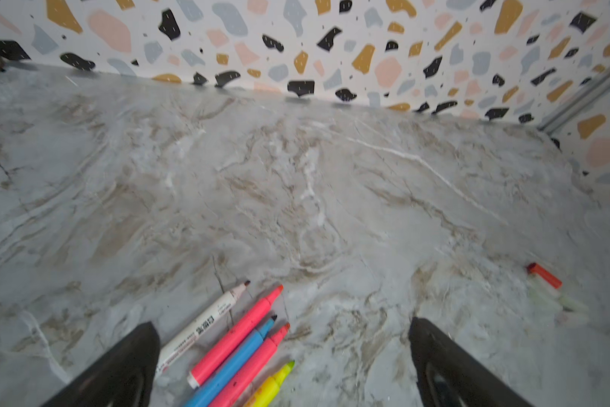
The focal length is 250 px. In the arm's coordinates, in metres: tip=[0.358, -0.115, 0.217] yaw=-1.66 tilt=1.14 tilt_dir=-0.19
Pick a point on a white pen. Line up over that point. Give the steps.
White pen: at (201, 326)
Where the gripper would land: (242, 380)
Error right in the picture ≈ -0.045 m
Error up in the picture ≈ 0.041 m
Picture right, in the arm's axes = (cos(yaw), sin(yaw)) = (cos(-1.66), sin(-1.66)) = (-0.089, -0.996)
Picture up, in the arm's axes = (-sin(yaw), cos(yaw)) = (0.996, -0.089)
Move = error right * picture right + error up * picture up = -0.045 * (-0.089, -0.996) + 0.041 * (0.996, -0.089) = (0.045, 0.041) m
Target = tip + move = (0.358, -0.115) + (0.045, 0.041) = (0.403, -0.074) m
Distance to move = sqrt(0.045^2 + 0.041^2) = 0.061 m
Lined up already (within 0.02 m)? 0.061 >= 0.02, so no
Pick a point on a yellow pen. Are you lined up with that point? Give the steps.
Yellow pen: at (271, 383)
Where the gripper would land: (242, 380)
Error right in the picture ≈ 0.027 m
Error up in the picture ≈ -0.002 m
Picture right, in the arm's axes = (cos(yaw), sin(yaw)) = (cos(-1.66), sin(-1.66)) = (-0.089, -0.996)
Picture up, in the arm's axes = (-sin(yaw), cos(yaw)) = (0.996, -0.089)
Move = error right * picture right + error up * picture up = 0.027 * (-0.089, -0.996) + (-0.002) * (0.996, -0.089) = (-0.004, -0.027) m
Target = tip + move = (0.358, -0.115) + (-0.004, -0.027) = (0.354, -0.142) m
Distance to move = sqrt((-0.004)^2 + (-0.027)^2) = 0.027 m
Lined up (within 0.02 m)? 0.027 >= 0.02, so no
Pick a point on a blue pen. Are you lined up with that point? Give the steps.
Blue pen: at (237, 358)
Where the gripper would land: (242, 380)
Error right in the picture ≈ -0.006 m
Error up in the picture ≈ 0.016 m
Picture right, in the arm's axes = (cos(yaw), sin(yaw)) = (cos(-1.66), sin(-1.66)) = (-0.089, -0.996)
Picture up, in the arm's axes = (-sin(yaw), cos(yaw)) = (0.996, -0.089)
Move = error right * picture right + error up * picture up = -0.006 * (-0.089, -0.996) + 0.016 * (0.996, -0.089) = (0.016, 0.005) m
Target = tip + move = (0.358, -0.115) + (0.016, 0.005) = (0.374, -0.110) m
Distance to move = sqrt(0.016^2 + 0.005^2) = 0.017 m
Lined up (within 0.02 m)? 0.017 < 0.02, so yes
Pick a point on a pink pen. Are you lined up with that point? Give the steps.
Pink pen: at (237, 334)
Where the gripper would land: (242, 380)
Error right in the picture ≈ -0.008 m
Error up in the picture ≈ 0.035 m
Picture right, in the arm's axes = (cos(yaw), sin(yaw)) = (cos(-1.66), sin(-1.66)) = (-0.089, -0.996)
Picture up, in the arm's axes = (-sin(yaw), cos(yaw)) = (0.996, -0.089)
Move = error right * picture right + error up * picture up = -0.008 * (-0.089, -0.996) + 0.035 * (0.996, -0.089) = (0.036, 0.005) m
Target = tip + move = (0.358, -0.115) + (0.036, 0.005) = (0.394, -0.110) m
Distance to move = sqrt(0.036^2 + 0.005^2) = 0.036 m
Lined up (within 0.02 m)? 0.036 >= 0.02, so no
